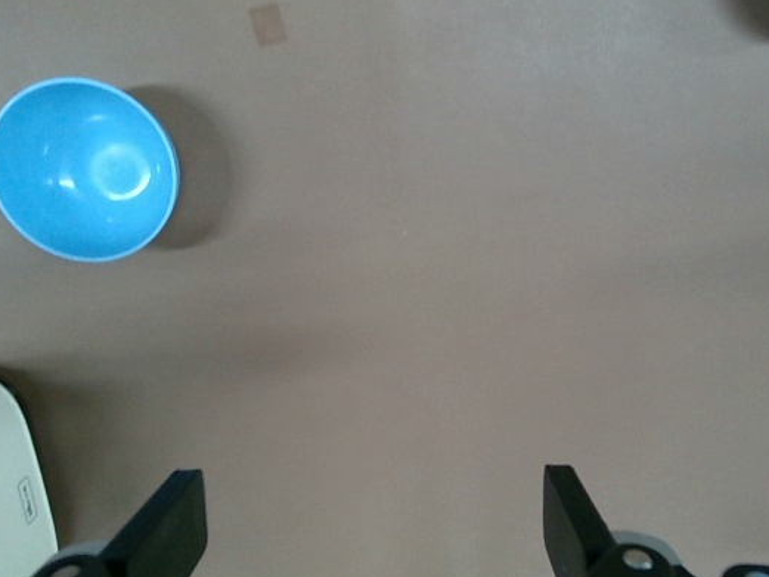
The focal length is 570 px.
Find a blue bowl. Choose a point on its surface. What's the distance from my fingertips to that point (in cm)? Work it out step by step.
Where the fingertips would meet: pixel (377, 477), depth ≈ 16.4 cm
Blue bowl: pixel (81, 167), depth ≈ 45.5 cm
Ahead = object depth - fingertip depth = 45.5 - 16.4 = 29.1 cm
Right of the fingertips ≈ -25.5 cm
Down from the fingertips ≈ -13.8 cm
Distance = sqrt(ahead^2 + right^2 + down^2) = sqrt(29.1^2 + (-25.5)^2 + (-13.8)^2) = 41.1 cm
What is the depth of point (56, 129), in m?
0.436
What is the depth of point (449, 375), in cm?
53.4
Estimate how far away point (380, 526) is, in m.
0.568
